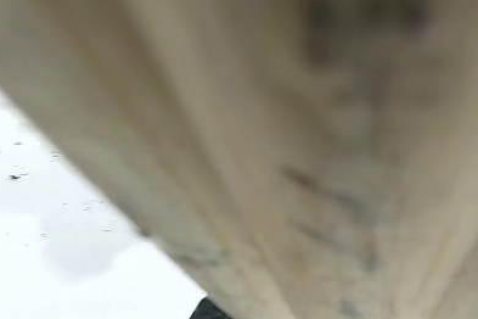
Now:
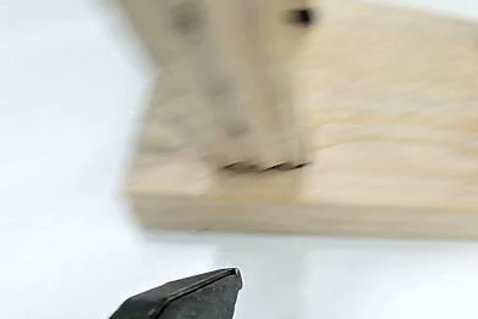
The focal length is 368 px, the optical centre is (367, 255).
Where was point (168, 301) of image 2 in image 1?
on the gripper
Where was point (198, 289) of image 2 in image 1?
on the gripper
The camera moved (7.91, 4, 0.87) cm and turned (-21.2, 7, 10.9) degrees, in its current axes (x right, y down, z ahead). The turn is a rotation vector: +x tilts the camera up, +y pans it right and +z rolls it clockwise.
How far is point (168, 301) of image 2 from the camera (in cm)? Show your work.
Same point in image 1: it moves with the camera, so can't triangulate
Depth ≈ 7.0 cm
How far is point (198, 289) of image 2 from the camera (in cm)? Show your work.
Same point in image 1: it moves with the camera, so can't triangulate
Depth ≈ 8.0 cm
